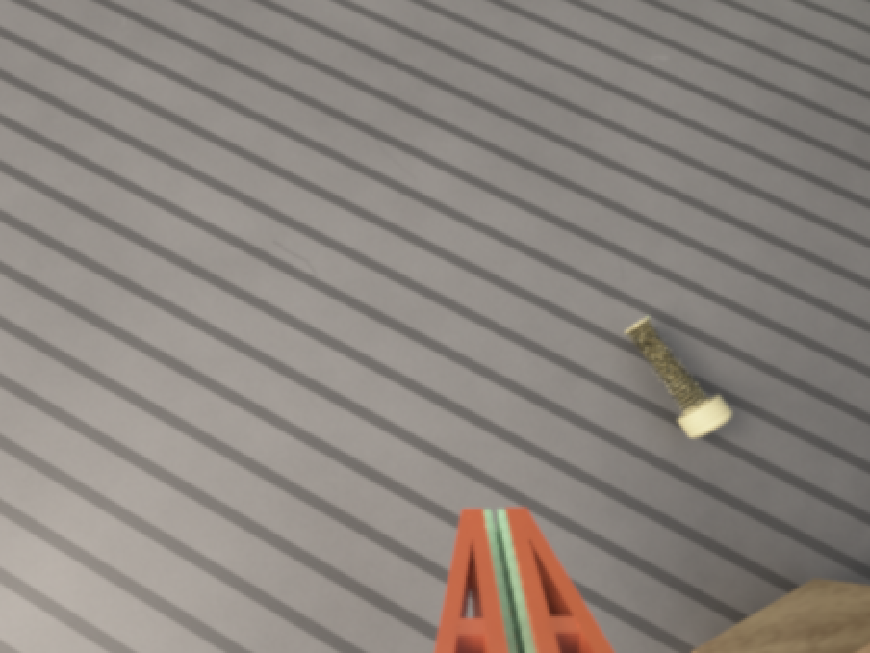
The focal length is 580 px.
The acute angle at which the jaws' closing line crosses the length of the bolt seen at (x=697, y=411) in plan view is 60 deg.
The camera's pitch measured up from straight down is 19 deg.
